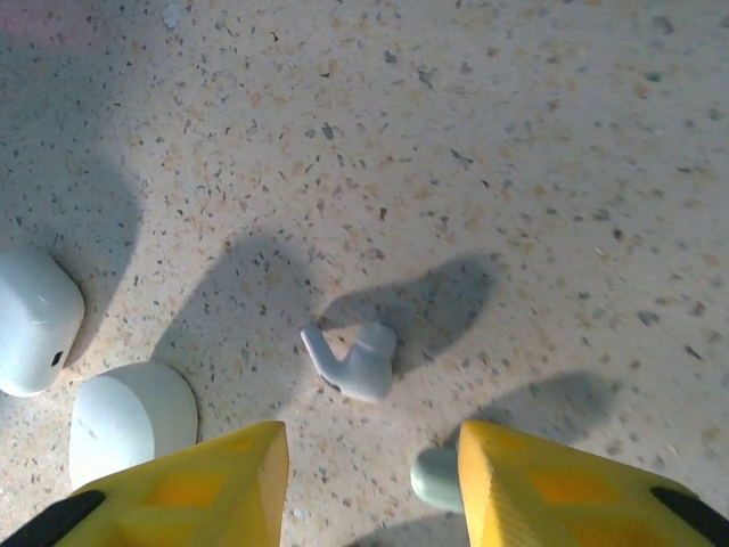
Input: If a horizontal line swept down the image from its top edge, which would it touch first, the white earbud near column 354, row 359 or the pale-green earbud near column 435, row 480?
Output: The white earbud.
Input: If the items were numbered upward starting from the bottom of the picture, which of the pale-green earbud near column 435, row 480 or the white earbud near column 354, row 359 gets the smaller number?
Output: The pale-green earbud.
